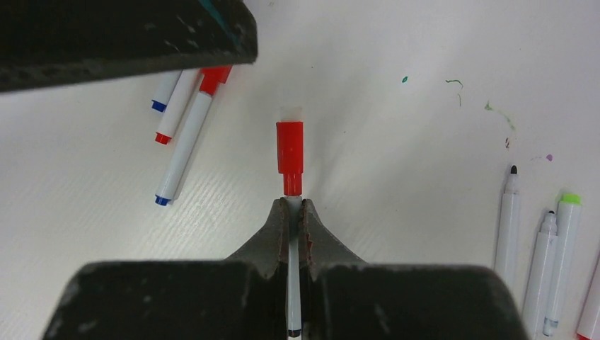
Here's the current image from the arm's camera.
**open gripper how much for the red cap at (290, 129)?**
Roughly 0.011 m.

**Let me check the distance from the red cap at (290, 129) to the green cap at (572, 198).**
Roughly 0.171 m.

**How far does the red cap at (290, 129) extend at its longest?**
Roughly 0.034 m.

